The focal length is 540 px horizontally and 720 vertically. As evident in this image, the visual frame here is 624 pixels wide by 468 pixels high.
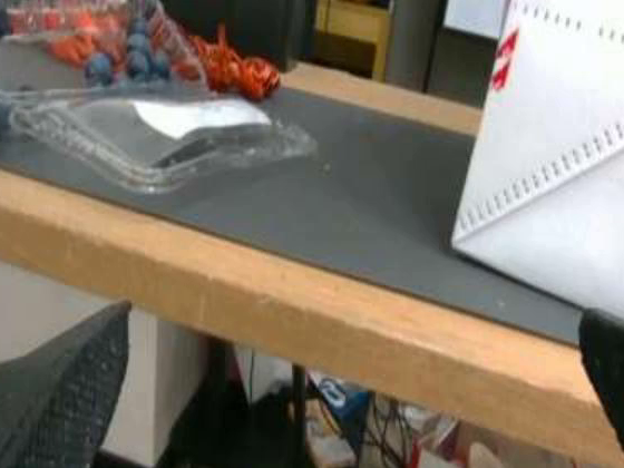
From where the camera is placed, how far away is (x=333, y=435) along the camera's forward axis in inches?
51.02

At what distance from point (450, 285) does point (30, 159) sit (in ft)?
0.776

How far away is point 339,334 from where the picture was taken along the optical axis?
236 mm

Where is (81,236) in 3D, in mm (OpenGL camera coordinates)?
(-107, -2, -251)

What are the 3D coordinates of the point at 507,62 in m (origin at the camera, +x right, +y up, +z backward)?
(0.095, 0.062, -0.271)

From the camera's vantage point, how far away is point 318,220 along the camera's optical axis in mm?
316

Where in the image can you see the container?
(50, 17)

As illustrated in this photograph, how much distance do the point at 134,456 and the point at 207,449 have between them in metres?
0.165

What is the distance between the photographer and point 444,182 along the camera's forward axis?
0.430 meters

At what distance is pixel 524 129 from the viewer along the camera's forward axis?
27.2 cm

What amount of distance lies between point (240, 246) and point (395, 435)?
1316 mm

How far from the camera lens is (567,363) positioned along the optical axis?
23.8cm

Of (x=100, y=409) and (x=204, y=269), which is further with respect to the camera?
(x=204, y=269)

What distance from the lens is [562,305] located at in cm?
27.7

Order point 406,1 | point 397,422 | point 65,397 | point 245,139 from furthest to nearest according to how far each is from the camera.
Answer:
1. point 406,1
2. point 397,422
3. point 245,139
4. point 65,397

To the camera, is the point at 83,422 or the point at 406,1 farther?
the point at 406,1

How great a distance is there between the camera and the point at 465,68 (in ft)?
9.254

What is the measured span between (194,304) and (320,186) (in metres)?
0.141
